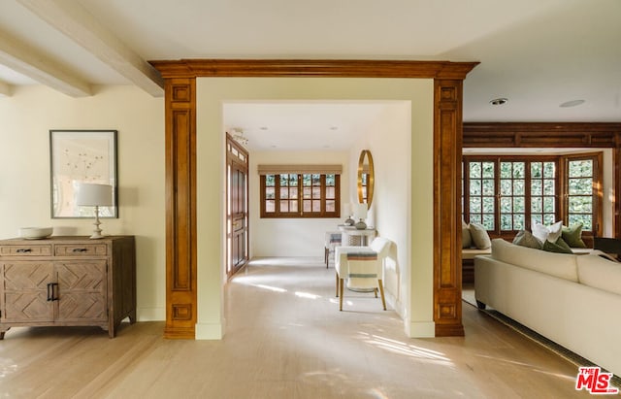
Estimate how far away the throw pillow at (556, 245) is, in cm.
307.6
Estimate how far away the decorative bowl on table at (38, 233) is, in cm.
293.0
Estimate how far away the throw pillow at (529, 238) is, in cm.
334.4
